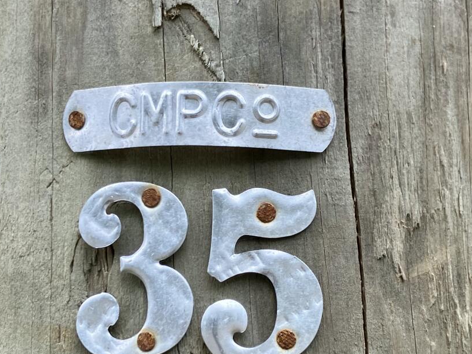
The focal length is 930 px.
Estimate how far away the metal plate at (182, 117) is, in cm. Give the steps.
Opposite edges: (62, 117), (335, 117)
Physical size ~ 7.8 cm
Apparent size = 335 - 62 = 273 px
Depth = focal length * physical size / apparent size = 930 * 7.8 / 273 = 26.6 cm
